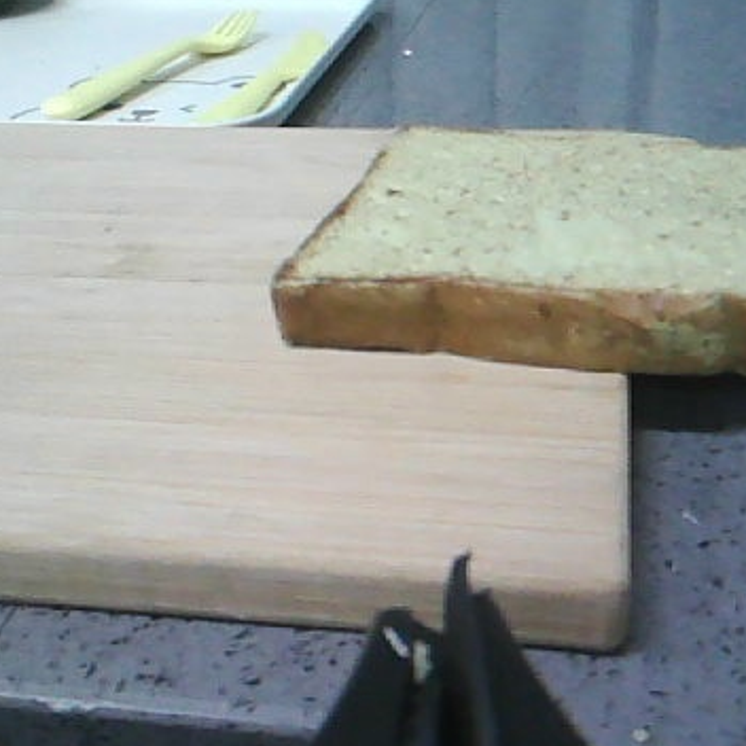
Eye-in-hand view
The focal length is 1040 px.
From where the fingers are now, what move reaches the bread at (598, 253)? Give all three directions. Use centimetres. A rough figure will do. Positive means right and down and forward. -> (4, -1, 15)
